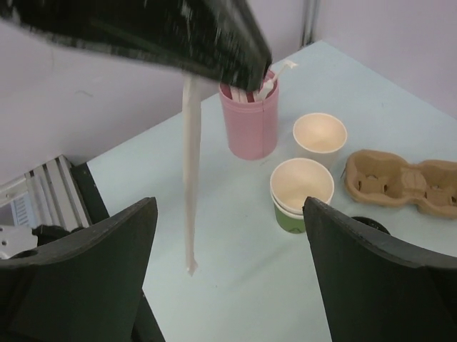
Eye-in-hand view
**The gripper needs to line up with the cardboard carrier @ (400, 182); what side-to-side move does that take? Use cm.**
Right by 28.4 centimetres

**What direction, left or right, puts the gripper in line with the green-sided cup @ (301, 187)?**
Right

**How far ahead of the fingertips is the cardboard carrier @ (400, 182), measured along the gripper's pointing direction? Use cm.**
Roughly 19.9 centimetres

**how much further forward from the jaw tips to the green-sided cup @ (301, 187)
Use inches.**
Roughly 7.1 inches

